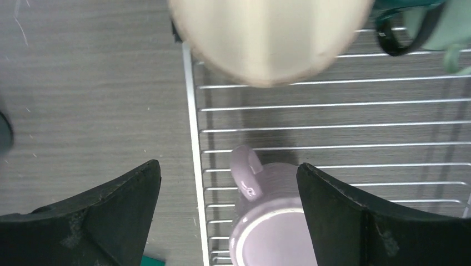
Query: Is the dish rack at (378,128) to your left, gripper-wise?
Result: no
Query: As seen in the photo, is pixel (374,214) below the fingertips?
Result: yes
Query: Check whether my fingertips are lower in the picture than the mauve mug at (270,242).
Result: no
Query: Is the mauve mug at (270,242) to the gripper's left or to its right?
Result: right
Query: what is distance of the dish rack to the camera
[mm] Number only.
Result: 295
